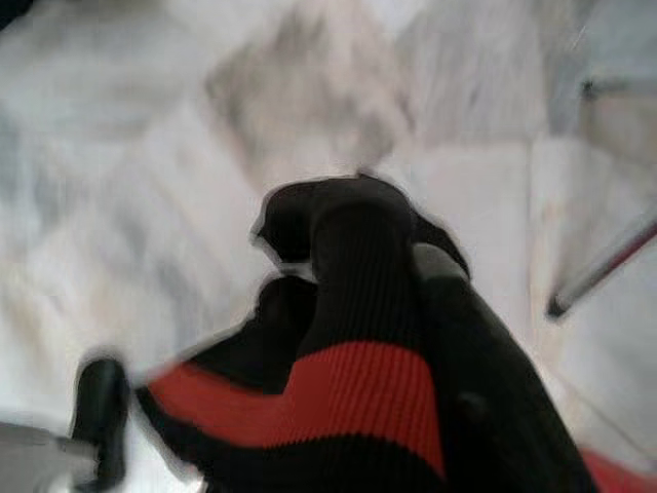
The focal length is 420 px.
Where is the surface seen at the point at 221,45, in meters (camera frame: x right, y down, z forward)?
(-0.182, -0.323, 0.678)

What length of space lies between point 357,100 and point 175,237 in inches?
14.41

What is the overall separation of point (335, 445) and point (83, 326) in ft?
2.172

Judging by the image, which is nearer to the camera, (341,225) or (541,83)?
(341,225)

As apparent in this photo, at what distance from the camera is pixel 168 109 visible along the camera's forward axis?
65.5 centimetres

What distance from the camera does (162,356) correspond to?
60.6 centimetres

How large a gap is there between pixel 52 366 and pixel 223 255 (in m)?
0.292

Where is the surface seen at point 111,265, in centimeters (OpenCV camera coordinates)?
(-33.1, 3.6, 61.7)

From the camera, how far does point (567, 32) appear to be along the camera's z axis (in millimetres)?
741

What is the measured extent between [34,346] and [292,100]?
53.8 centimetres

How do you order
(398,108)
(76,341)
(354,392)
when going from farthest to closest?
(398,108)
(76,341)
(354,392)

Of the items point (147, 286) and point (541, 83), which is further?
point (541, 83)

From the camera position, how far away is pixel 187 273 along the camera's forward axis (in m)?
0.622

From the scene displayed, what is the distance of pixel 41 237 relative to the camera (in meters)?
0.615

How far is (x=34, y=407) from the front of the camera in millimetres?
587

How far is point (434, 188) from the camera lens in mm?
669

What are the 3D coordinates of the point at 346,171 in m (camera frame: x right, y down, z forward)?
(0.025, -0.112, 0.661)

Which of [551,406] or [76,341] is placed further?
[76,341]

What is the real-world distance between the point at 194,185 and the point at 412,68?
41.0cm

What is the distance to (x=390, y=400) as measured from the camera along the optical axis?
6.4cm

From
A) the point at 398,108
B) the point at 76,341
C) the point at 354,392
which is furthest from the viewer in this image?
the point at 398,108

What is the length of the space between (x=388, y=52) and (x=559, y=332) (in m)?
0.537

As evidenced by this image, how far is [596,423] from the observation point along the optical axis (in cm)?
63.8
